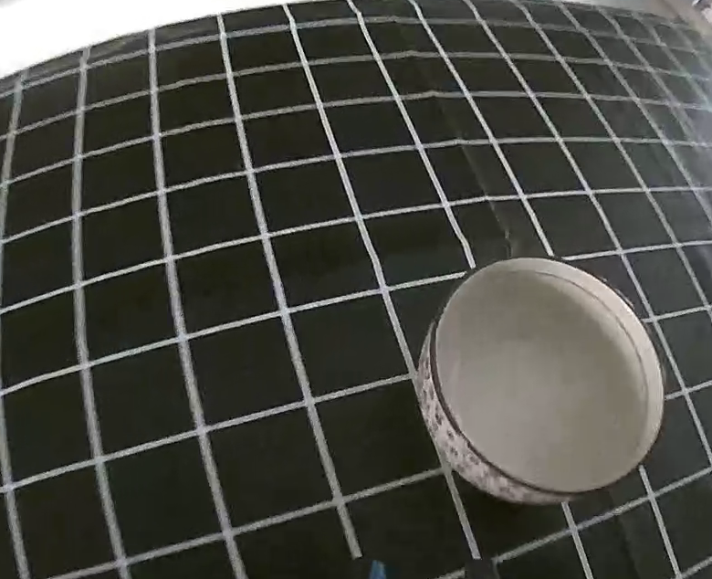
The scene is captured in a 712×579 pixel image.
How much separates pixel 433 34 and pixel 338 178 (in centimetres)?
17.4

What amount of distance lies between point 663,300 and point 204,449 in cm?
26.6

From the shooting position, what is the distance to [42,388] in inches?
9.21

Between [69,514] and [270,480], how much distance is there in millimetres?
93

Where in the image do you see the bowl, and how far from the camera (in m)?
(543, 389), 0.202 m

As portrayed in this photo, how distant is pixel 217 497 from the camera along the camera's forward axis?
218mm

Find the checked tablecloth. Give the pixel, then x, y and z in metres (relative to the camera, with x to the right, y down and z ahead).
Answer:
(96, 325), at (-0.127, 0.011, 0.253)

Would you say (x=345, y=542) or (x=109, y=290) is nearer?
(x=345, y=542)

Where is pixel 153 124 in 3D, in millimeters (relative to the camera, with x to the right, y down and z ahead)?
(-125, -107, 322)

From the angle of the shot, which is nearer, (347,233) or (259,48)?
(347,233)

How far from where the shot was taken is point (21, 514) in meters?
0.20

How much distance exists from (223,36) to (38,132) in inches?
5.61

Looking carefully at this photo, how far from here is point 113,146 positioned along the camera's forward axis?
1.021 feet

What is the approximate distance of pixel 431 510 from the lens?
22.4 cm

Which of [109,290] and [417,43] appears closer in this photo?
[109,290]

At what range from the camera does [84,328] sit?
0.825 ft

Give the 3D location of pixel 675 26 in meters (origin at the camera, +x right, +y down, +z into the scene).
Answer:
(0.330, -0.317, 0.502)

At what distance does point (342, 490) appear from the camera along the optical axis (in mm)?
225

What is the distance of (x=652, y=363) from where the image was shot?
0.709ft
